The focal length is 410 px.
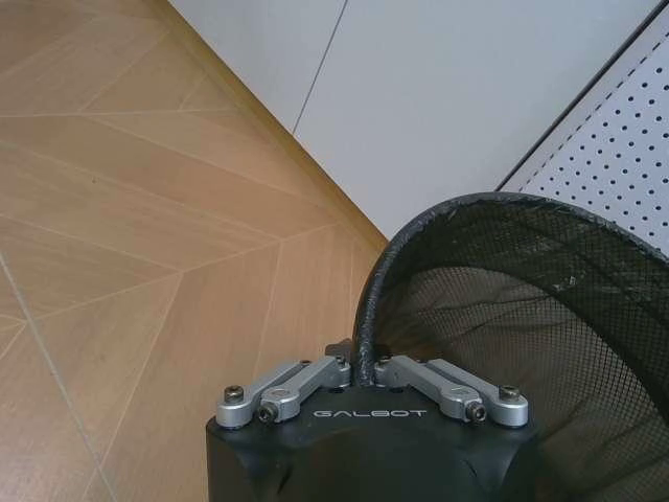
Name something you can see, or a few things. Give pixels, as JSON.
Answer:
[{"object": "bin", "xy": [523, 315]}]

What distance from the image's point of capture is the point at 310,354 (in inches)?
25.53
